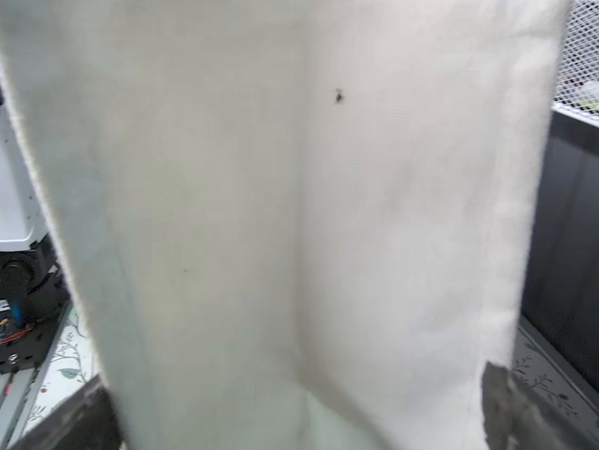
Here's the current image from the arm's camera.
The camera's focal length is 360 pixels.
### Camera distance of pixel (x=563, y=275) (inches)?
21.1 in

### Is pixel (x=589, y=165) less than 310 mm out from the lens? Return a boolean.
False

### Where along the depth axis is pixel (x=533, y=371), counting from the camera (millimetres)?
519 mm

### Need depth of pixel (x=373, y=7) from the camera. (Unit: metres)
0.116 m

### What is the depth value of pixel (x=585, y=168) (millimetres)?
469 mm

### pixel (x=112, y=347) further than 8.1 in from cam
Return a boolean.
False

